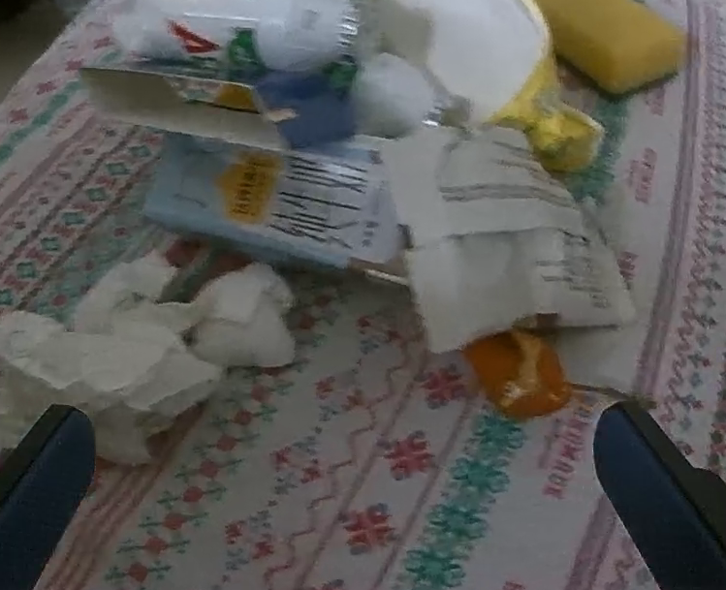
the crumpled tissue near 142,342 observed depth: 0.181 m
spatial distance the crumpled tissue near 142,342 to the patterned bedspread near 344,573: 0.096 m
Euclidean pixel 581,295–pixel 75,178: 0.249 m
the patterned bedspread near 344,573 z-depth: 0.171 m
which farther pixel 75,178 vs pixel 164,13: pixel 75,178
